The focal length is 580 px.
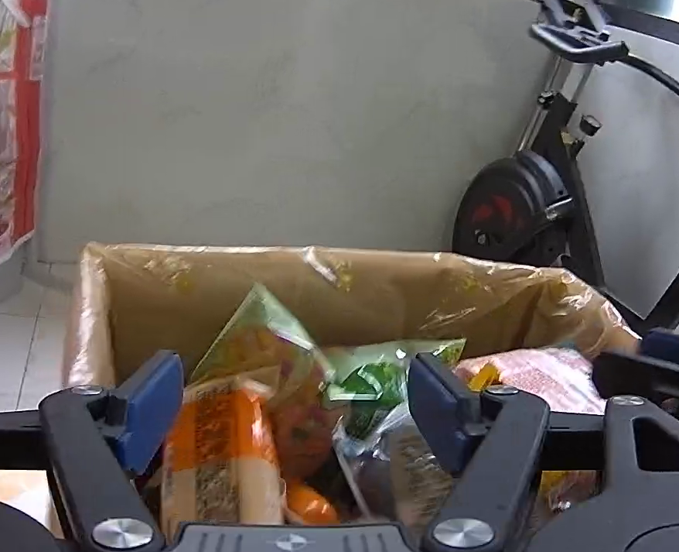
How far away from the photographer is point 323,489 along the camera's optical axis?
256mm

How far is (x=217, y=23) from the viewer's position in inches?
51.80

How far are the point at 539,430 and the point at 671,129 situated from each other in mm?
1434

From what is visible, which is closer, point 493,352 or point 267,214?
point 493,352

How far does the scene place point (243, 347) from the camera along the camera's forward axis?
0.259m

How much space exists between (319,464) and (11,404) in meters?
0.996

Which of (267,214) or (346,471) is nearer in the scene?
(346,471)

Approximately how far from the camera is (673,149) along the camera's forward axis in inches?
48.27

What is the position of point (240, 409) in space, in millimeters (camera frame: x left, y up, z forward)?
(39, -54, 226)

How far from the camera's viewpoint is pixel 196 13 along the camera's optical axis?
1.290 m

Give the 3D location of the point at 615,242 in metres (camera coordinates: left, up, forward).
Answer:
(-0.739, 0.075, 1.429)

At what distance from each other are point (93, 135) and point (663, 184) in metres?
1.435

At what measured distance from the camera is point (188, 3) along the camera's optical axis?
1.272 metres

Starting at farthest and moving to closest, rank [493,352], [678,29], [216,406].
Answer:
[678,29], [493,352], [216,406]

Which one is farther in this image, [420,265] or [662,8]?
[662,8]

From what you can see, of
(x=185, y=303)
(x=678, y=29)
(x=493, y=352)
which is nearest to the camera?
(x=185, y=303)

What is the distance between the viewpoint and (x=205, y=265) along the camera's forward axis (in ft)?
0.951

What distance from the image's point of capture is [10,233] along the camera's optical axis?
3.747ft

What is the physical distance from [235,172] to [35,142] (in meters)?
0.542

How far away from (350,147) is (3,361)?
1042mm

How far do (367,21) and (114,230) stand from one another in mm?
877

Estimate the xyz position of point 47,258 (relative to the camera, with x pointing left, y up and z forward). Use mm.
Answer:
(792, 37, 1442)

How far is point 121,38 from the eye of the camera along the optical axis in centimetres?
125.7
